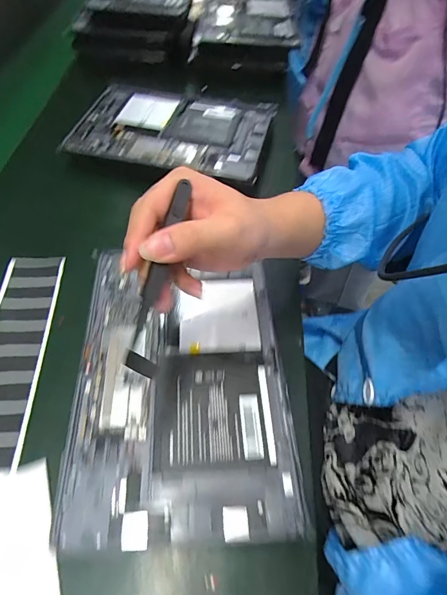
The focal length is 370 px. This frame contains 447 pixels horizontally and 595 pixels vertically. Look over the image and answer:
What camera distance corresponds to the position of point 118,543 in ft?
0.798

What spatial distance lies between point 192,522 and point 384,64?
624 mm

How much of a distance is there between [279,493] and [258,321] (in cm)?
14.2

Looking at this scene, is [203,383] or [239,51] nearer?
[203,383]

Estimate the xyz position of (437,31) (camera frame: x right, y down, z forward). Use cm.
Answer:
(27.8, -34.5, 48.0)

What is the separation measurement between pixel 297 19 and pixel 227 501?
4.355ft

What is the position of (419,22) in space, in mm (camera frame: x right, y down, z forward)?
(256, -359, 483)

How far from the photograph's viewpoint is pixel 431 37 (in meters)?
0.487

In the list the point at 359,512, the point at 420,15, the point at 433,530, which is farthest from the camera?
the point at 420,15

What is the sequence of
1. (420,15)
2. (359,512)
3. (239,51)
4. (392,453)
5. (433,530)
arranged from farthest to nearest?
(239,51)
(420,15)
(359,512)
(392,453)
(433,530)

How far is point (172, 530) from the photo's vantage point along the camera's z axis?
24.8cm

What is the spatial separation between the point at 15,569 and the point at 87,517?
0.202 feet

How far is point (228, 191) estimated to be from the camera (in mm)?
254

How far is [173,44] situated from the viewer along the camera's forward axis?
2.122ft

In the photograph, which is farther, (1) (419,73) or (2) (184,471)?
(1) (419,73)

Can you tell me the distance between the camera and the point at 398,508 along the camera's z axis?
0.927 feet

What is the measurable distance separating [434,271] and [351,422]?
22.3cm

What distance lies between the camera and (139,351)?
32.0cm

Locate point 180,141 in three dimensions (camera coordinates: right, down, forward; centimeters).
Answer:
(-5.8, -21.2, 50.1)

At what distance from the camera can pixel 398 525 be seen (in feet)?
0.921

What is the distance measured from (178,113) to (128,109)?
0.073m

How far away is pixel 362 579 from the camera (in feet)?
0.932

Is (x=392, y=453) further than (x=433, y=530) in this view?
Yes
